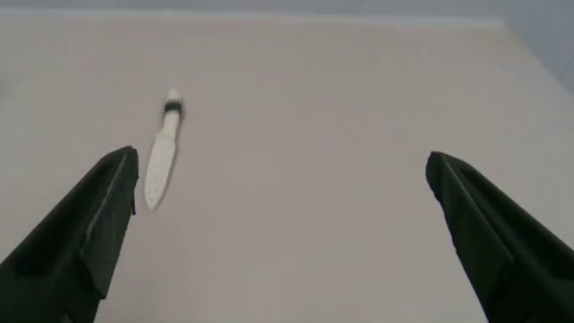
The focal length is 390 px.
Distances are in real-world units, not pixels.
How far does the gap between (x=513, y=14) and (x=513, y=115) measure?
30.6cm

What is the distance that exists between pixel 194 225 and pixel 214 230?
22 millimetres

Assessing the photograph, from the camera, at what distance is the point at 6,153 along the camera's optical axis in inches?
17.46

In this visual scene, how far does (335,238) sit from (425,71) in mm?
371

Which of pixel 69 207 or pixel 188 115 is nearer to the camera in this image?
pixel 69 207

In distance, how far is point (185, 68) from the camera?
0.598 metres

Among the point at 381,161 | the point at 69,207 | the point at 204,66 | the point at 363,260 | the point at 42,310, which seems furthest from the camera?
the point at 204,66

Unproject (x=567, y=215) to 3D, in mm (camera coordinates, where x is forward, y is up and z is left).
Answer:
(434, -59, -301)

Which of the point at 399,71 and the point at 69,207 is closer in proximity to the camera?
the point at 69,207

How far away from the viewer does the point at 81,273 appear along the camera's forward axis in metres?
0.080

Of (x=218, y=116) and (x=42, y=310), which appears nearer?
(x=42, y=310)

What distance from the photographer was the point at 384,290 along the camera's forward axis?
1.177 feet

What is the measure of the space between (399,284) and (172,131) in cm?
31.4

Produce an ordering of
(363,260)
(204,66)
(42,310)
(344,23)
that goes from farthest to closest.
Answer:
1. (344,23)
2. (204,66)
3. (363,260)
4. (42,310)

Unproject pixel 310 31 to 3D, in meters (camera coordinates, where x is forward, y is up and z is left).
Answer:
(0.712, 0.237, -0.042)

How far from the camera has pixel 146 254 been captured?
36.8 cm

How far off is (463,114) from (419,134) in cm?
8.5

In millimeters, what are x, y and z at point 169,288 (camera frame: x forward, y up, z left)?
(346, -117, 108)

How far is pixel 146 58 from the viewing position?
1.999 ft

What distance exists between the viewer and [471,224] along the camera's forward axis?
10.2 centimetres

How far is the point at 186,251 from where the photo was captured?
37.3 cm

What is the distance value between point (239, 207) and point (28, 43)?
1.649 feet

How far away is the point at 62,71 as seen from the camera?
1.868 ft
